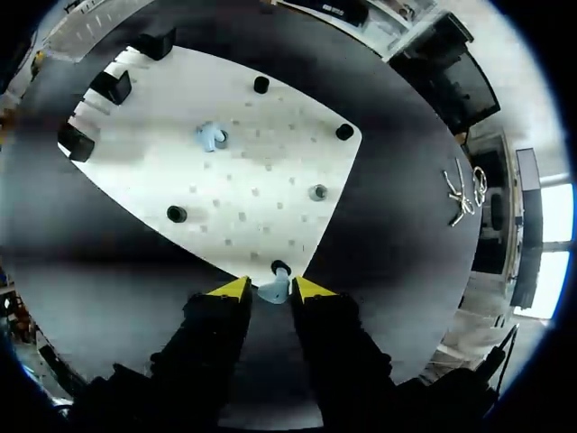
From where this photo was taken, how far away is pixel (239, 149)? 13.2 cm
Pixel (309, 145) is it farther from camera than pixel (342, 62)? Nope
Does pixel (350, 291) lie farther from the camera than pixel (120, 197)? Yep
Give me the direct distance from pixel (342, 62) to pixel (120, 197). 26.8 cm
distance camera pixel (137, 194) 11.5 cm
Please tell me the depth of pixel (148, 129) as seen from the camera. 11.7 cm
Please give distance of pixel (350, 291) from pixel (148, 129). 22.1 cm
